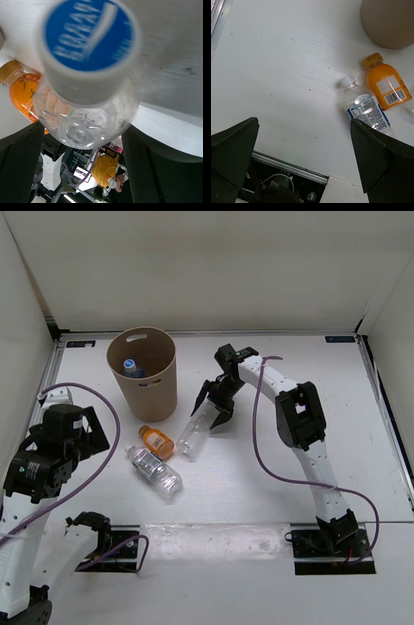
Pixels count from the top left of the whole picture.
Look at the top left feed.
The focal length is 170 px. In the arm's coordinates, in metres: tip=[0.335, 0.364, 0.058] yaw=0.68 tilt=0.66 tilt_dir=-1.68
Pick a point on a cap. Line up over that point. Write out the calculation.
Cap: at (89, 38)
Spot straight below the gripper: (104, 84)
Gap right in the image ≈ -0.011 m
Gap up in the image ≈ 0.077 m
Image right, in the arm's axes = (cos(yaw), sin(yaw)) = (cos(0.68), sin(0.68)) = (0.778, 0.629)
Image up, in the arm's axes = (-sin(yaw), cos(yaw)) = (-0.629, 0.778)
Move = gap right × image right + gap up × image up = -0.011 × (0.778, 0.629) + 0.077 × (-0.629, 0.778) = (-0.057, 0.053) m
Goal = tip + move = (0.335, 0.364) + (-0.057, 0.053) = (0.278, 0.417) m
Distance to move = √((-0.057)² + 0.053²) = 0.078 m
Already lined up (within 0.02 m)? 0.078 ≥ 0.02, so no
